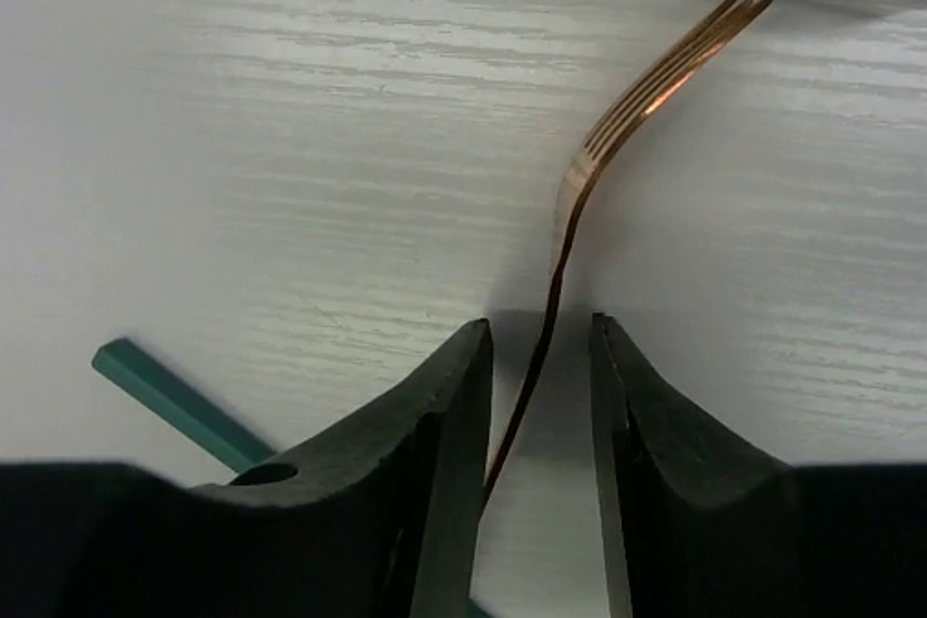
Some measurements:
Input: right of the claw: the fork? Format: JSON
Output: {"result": true}
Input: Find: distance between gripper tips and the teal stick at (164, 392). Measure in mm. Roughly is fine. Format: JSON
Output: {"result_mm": 87}
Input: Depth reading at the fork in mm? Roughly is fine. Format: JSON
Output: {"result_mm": 136}
